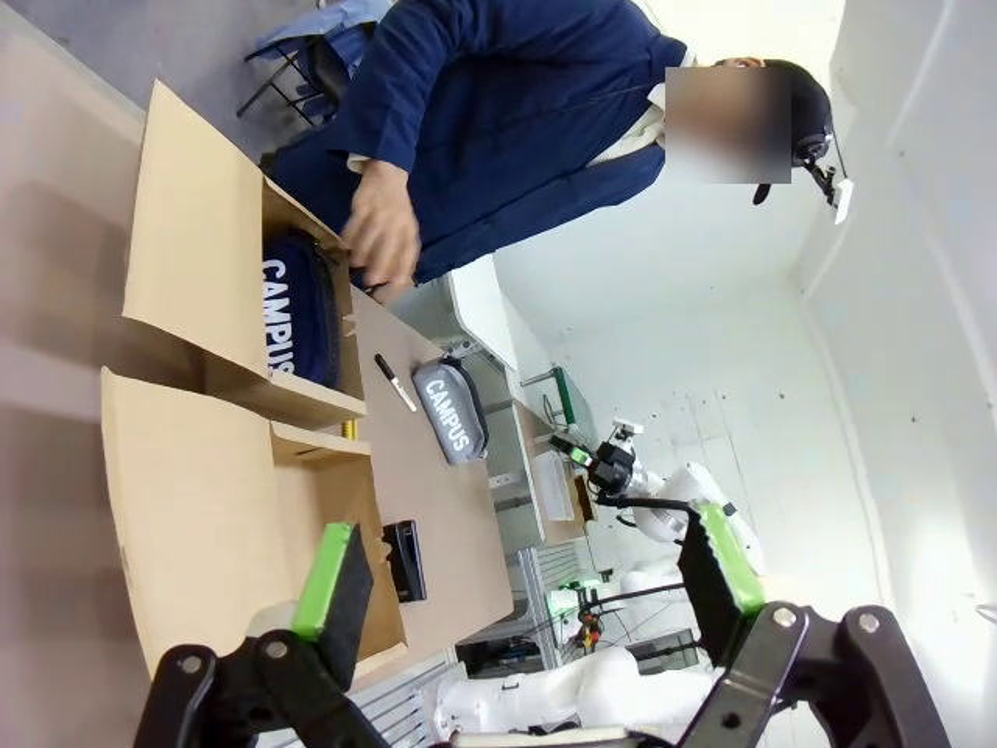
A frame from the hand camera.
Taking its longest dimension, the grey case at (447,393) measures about 216 millimeters.
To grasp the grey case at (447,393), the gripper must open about 103 millimeters.
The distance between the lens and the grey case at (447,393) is 1074 millimeters.
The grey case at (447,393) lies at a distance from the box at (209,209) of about 678 millimeters.
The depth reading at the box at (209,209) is 438 millimeters.
